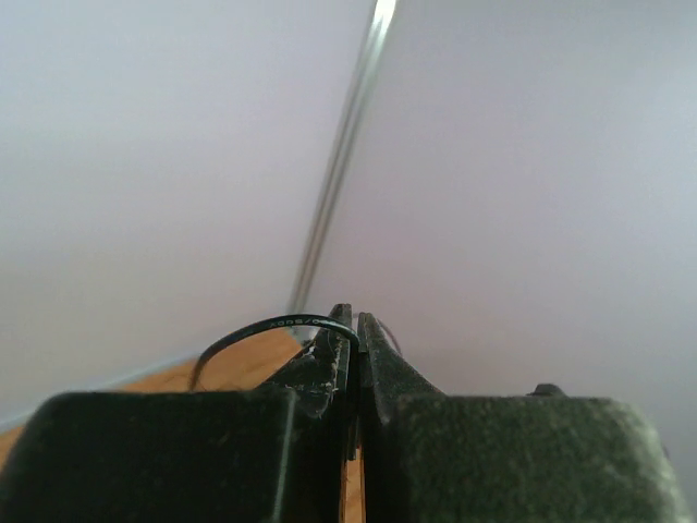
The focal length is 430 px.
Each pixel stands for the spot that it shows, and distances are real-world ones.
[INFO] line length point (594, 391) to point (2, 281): 96.2 cm.
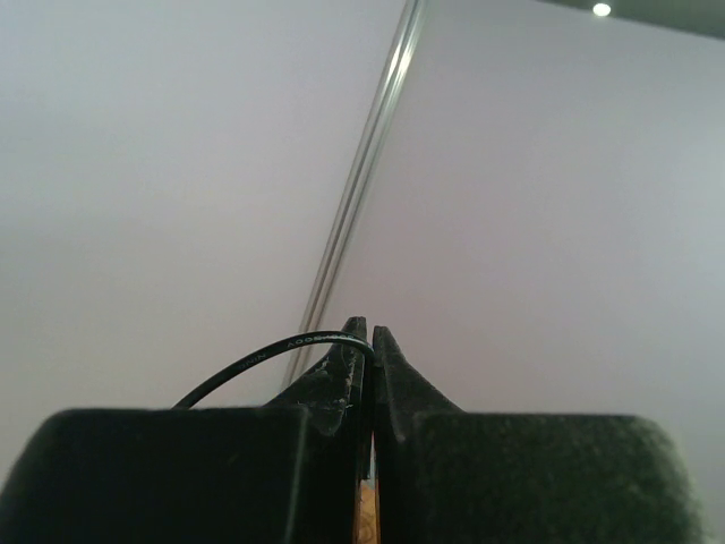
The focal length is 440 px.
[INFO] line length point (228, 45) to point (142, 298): 36.1 cm.
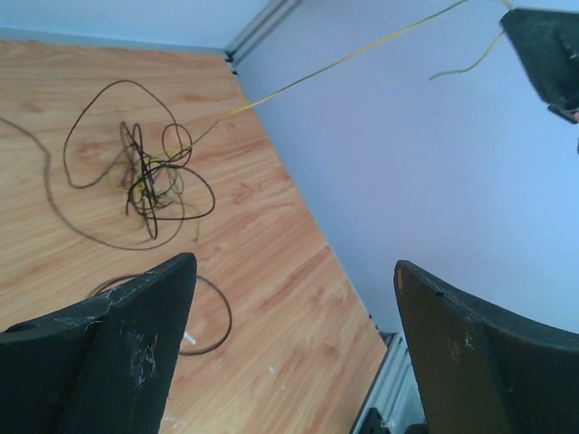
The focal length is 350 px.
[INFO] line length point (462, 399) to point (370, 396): 64.1 cm.
